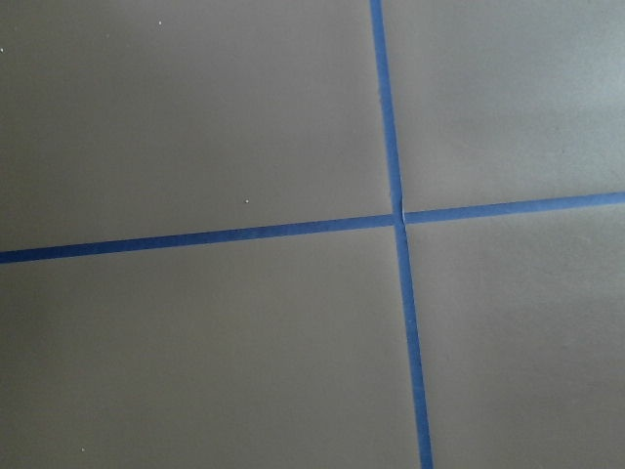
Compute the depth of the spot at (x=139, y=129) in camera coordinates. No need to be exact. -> 39 cm
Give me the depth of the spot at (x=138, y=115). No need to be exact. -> 39 cm
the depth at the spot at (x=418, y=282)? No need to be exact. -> 38 cm
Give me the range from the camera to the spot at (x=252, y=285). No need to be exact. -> 38 cm
